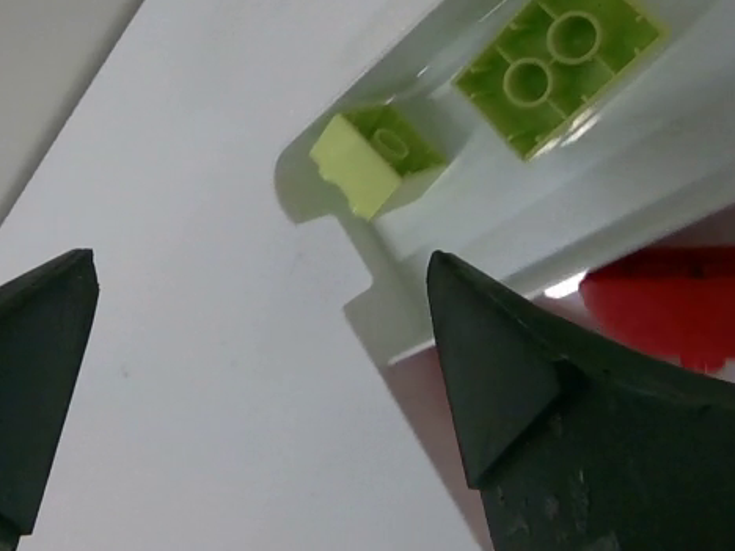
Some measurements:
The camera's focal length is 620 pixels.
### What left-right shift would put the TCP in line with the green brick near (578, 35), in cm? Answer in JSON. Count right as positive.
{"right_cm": 8.1}

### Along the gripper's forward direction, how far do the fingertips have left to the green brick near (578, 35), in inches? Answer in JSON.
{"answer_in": 1.9}

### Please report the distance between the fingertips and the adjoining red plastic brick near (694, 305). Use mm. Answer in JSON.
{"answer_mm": 101}

